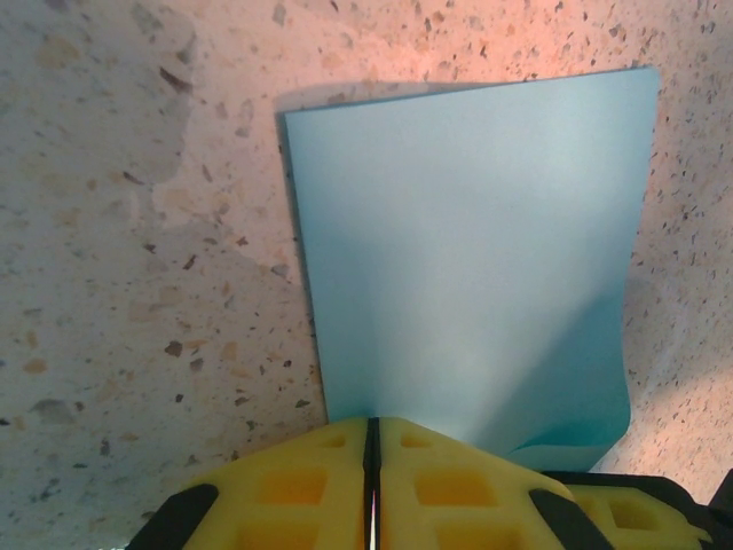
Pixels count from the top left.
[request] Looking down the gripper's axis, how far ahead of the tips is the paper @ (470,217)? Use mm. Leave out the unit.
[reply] 18
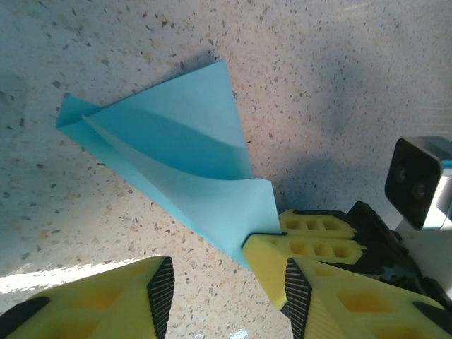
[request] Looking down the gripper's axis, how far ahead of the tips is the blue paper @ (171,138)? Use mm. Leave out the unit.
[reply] 56
